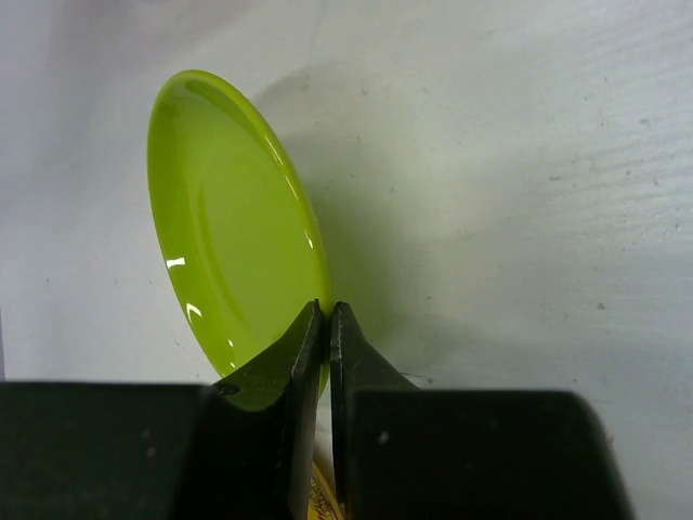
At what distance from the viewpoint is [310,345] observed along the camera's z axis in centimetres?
10.4

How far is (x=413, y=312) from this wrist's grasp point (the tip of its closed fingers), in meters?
0.045

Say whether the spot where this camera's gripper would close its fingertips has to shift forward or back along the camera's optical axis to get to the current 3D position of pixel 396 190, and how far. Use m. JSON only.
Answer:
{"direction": "forward", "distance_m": 0.032}

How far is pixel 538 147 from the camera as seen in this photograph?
0.144 m

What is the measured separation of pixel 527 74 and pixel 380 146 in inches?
2.53

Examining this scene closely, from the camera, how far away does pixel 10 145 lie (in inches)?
23.41

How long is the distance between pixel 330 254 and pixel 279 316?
0.039 m

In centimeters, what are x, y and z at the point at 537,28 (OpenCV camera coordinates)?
(6.5, -8.0, 14.2)

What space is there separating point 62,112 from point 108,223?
171 millimetres

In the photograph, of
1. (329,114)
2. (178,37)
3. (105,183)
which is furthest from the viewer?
(105,183)

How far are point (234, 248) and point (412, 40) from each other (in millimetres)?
124

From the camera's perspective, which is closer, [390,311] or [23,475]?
[23,475]

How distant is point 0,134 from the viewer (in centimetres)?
61.9

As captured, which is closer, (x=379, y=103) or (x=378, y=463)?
(x=378, y=463)

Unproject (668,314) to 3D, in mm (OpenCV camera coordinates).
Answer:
(94, 14, 122)

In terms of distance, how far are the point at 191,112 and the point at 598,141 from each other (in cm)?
16.5

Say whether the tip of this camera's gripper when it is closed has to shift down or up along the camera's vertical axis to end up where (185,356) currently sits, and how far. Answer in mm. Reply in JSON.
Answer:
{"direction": "down", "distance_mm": 48}

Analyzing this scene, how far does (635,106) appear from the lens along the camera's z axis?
0.126 meters

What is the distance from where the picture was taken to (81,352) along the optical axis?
1.445 ft

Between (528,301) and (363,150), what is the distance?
9.6 cm

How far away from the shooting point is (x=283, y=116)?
22.5 cm

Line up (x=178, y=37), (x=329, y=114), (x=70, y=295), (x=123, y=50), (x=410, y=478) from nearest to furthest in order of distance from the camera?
1. (x=410, y=478)
2. (x=329, y=114)
3. (x=178, y=37)
4. (x=123, y=50)
5. (x=70, y=295)

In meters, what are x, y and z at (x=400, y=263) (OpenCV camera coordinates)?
(0.023, -0.001, 0.182)

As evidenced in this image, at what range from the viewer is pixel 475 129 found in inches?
6.21

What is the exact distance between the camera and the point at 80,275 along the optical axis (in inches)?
17.08

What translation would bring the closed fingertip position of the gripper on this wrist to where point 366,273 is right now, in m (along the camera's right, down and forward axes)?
(0.015, -0.013, 0.044)

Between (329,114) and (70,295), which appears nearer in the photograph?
(329,114)
